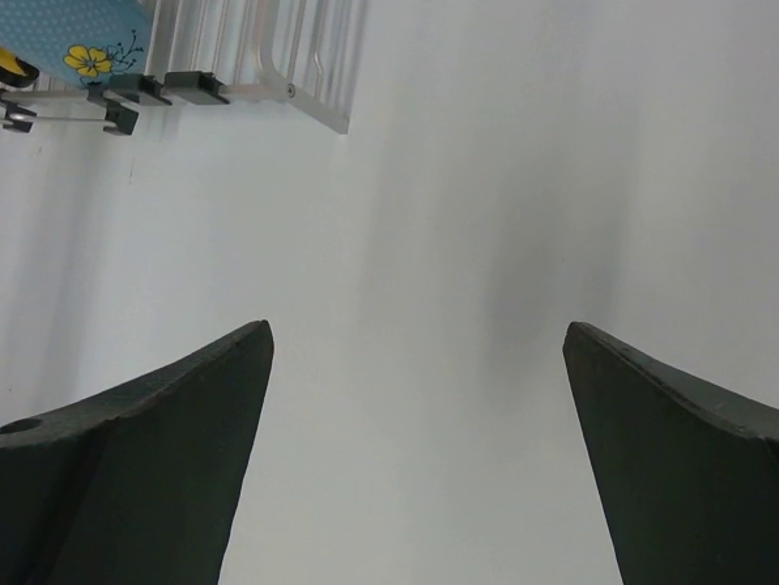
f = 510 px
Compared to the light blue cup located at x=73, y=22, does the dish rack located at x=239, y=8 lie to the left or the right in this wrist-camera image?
Right.

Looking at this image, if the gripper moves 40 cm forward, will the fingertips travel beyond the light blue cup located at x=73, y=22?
Yes.

